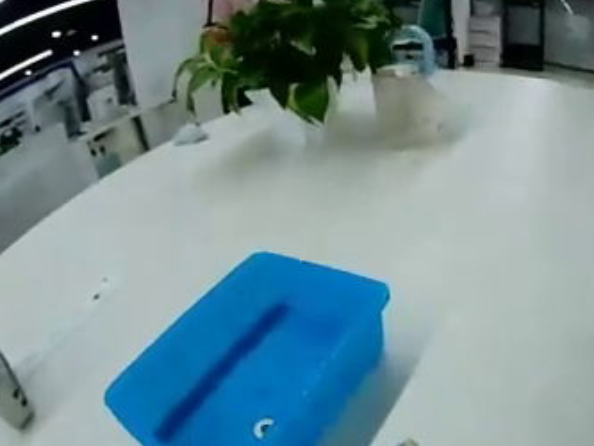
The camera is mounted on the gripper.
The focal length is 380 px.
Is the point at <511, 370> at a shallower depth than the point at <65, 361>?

yes

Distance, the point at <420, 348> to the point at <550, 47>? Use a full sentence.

The point at <550, 47> lies at a distance from the point at <420, 348> of about 6541 millimeters.

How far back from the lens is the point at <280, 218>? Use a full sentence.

The point at <280, 218> has a depth from the camera of 464 millimeters.

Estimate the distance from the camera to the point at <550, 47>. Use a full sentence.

The point at <550, 47> sits 4609 millimeters from the camera.

